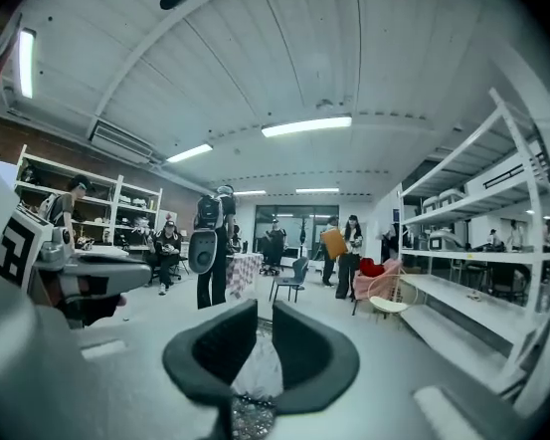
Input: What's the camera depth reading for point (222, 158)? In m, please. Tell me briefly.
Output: Looks like 3.40 meters.
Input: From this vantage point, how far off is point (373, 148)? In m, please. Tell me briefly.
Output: About 2.52 meters.
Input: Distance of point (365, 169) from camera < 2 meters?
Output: No
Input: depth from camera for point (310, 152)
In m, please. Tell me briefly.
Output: 3.00 meters.
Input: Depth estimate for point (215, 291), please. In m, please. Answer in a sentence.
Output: It's roughly 1.51 meters from the lens.
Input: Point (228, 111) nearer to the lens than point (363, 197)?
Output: Yes
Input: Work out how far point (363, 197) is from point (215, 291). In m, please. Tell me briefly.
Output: Just about 5.25 meters.
